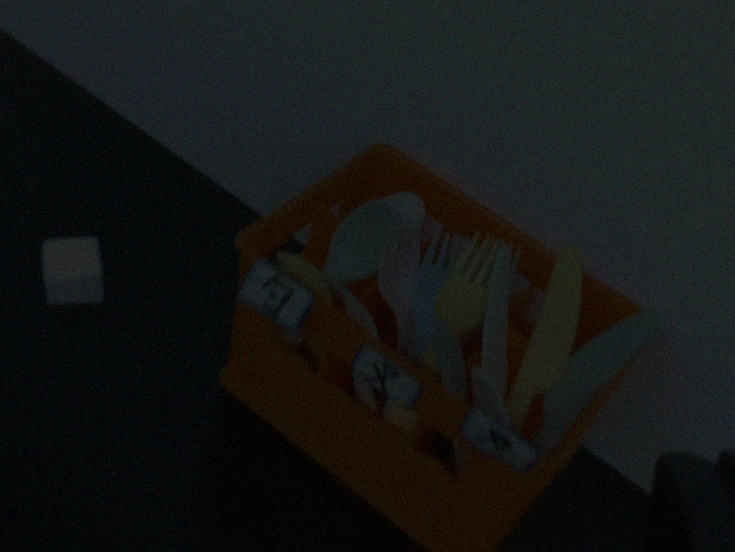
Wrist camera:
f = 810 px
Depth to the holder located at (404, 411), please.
42.9 cm
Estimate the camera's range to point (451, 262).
43.1 cm
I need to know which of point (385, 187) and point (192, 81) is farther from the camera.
Point (192, 81)
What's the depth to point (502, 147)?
47.4 cm
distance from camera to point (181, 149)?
65.0 cm
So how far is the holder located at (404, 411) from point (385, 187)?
15.6 cm
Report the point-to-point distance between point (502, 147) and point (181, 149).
28.6 cm
